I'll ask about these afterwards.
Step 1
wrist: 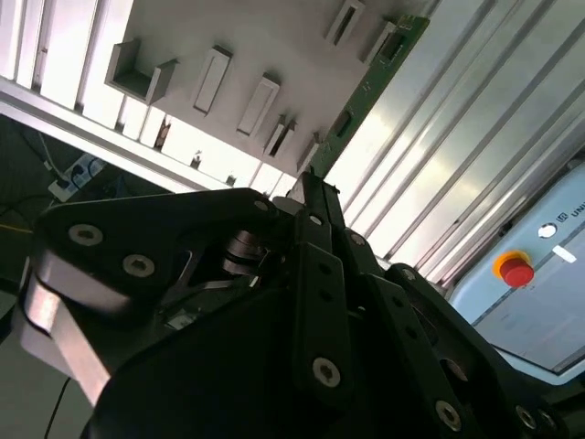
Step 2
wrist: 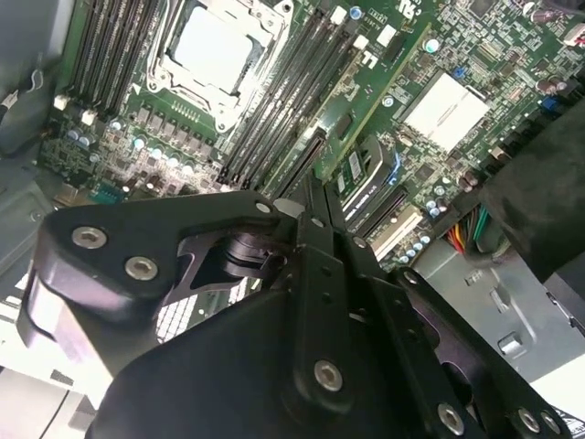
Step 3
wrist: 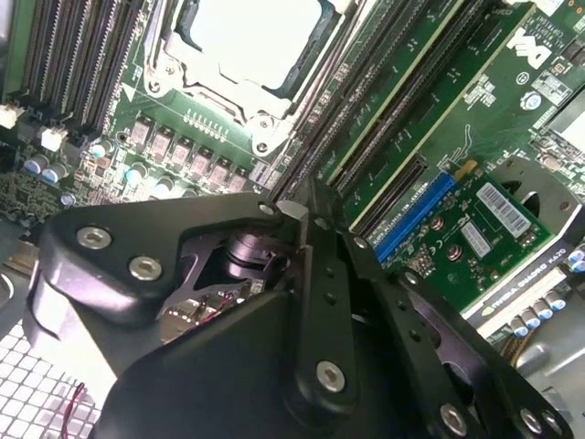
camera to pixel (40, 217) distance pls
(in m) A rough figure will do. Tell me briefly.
Roughly 0.21 meters from the viewpoint.

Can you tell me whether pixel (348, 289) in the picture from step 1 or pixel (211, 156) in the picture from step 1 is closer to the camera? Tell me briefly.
Pixel (348, 289) in the picture from step 1 is closer.

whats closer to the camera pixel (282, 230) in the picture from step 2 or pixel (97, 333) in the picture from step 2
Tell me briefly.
Pixel (97, 333) in the picture from step 2.

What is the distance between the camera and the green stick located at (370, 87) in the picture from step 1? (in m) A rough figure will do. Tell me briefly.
Close to 0.18 meters.

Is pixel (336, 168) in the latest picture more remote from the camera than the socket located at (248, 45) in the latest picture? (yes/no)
Yes.

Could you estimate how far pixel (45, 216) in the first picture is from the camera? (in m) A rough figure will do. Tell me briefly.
It's roughly 0.07 meters from the lens.

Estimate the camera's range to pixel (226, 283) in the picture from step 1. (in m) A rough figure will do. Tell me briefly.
Close to 0.11 meters.

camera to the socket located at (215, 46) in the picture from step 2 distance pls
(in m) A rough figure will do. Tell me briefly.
The camera is 0.24 meters from the socket located at (215, 46) in the picture from step 2.

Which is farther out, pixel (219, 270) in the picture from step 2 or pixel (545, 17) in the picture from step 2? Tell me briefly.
pixel (545, 17) in the picture from step 2

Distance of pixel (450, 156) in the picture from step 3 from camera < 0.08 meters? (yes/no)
No.

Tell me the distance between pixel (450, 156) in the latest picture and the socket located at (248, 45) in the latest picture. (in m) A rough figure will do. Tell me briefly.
My estimate is 0.11 meters.

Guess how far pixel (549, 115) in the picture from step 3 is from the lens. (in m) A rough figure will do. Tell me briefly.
The depth is 0.16 meters.

